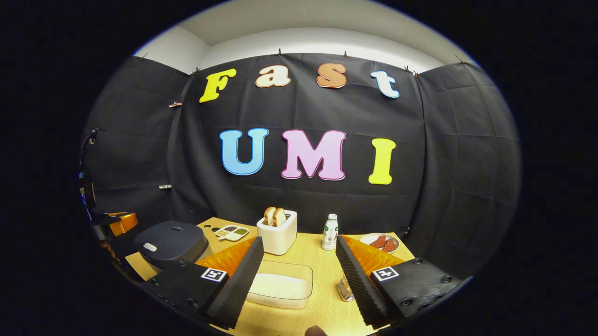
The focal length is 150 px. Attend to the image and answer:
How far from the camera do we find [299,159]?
0.85m

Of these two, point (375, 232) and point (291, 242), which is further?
point (375, 232)

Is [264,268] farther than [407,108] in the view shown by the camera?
No

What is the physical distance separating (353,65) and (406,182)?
1.06 metres

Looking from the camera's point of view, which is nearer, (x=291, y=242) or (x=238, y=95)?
(x=291, y=242)

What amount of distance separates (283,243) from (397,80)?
57.35 inches

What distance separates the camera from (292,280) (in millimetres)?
373

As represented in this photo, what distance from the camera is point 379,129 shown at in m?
0.82

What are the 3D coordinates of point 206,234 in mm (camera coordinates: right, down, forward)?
(-499, 366, 611)

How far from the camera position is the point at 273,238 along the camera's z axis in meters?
0.53

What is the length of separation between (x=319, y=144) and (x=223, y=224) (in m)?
0.79

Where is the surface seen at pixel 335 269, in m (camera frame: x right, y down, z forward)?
(0.133, 0.427, 0.462)

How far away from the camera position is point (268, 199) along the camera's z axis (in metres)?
0.86

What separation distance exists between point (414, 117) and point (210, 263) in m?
1.28

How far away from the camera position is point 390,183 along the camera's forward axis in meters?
0.84

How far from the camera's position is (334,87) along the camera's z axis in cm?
82.4

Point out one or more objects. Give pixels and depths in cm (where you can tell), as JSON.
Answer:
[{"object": "cooker", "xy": [170, 240]}, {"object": "wire chopstick holder", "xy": [345, 290]}, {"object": "white toaster", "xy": [279, 233], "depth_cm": 53.6}, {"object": "small bottle", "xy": [330, 232], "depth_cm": 59.6}]

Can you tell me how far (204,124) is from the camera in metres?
0.83
